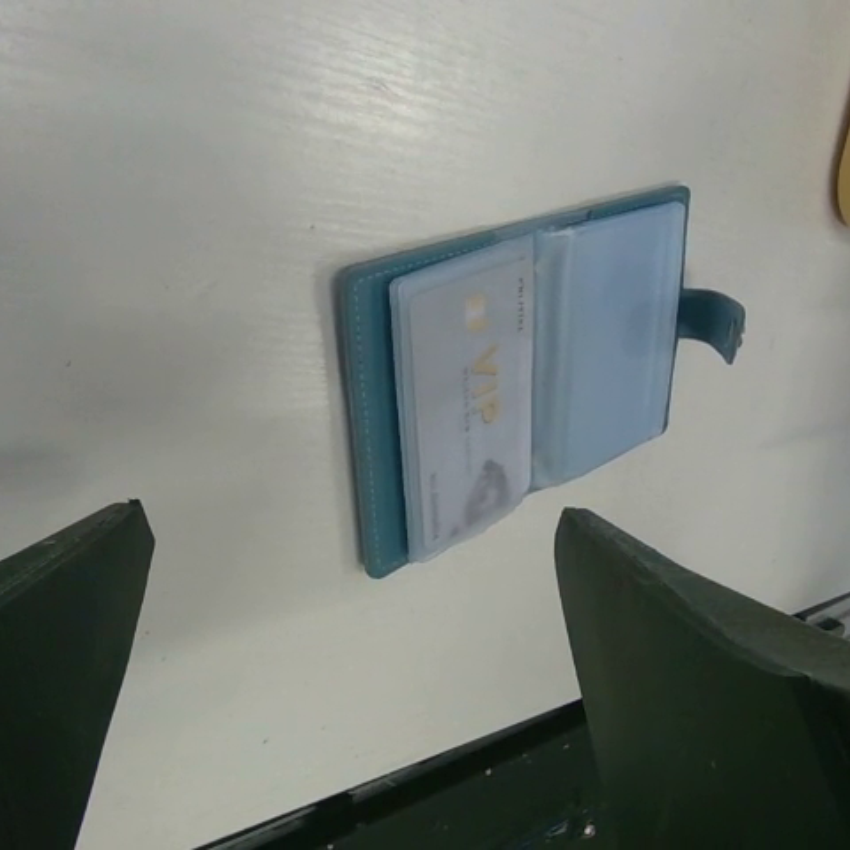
Splitting the image down the middle, would the left piece hold more or less of the card holder near <615, 309> than the right piece?
less
To blur out the part of the card holder near <615, 309> for privacy, which half of the image should I blur, right or left?
right
